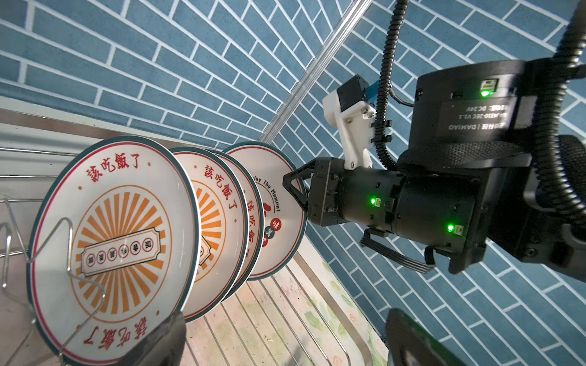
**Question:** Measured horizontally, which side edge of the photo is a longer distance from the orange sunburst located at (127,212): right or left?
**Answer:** Right

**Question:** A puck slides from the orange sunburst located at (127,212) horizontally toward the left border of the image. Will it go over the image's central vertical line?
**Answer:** No

